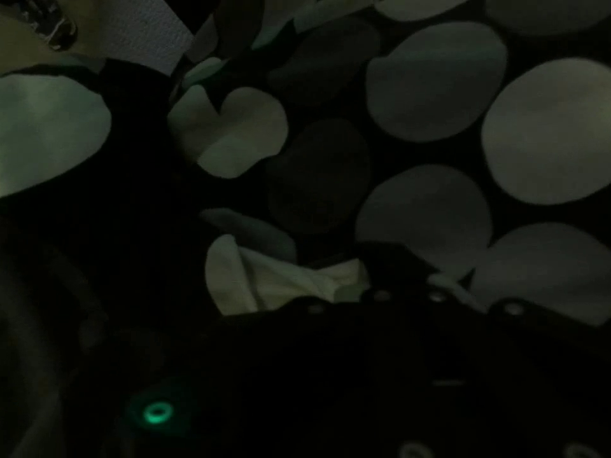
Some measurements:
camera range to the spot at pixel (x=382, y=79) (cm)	21.0
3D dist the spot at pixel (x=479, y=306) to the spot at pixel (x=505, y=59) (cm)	10.2
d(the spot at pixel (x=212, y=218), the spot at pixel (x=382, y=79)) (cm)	10.4
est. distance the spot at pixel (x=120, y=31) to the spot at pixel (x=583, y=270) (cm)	134.6
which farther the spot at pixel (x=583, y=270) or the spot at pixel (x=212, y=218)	spot at pixel (x=212, y=218)
